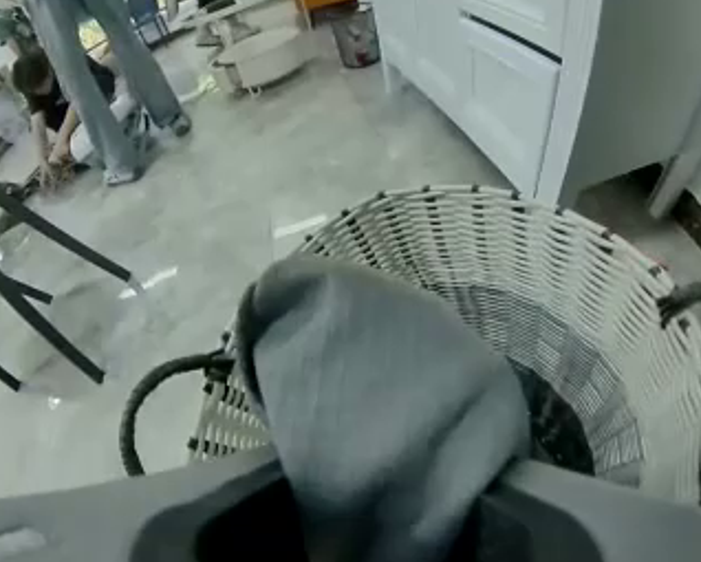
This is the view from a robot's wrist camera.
The surface at (89, 430) appears at a camera distance of 0.71 m.
The surface at (283, 60) appears at a camera distance of 1.48 m.
The surface at (627, 258) appears at a camera distance of 0.19 m.
The surface at (519, 91) appears at a camera distance of 0.47 m.
The surface at (54, 232) appears at a camera distance of 0.72 m.
The surface at (501, 245) appears at a camera distance of 0.31 m.
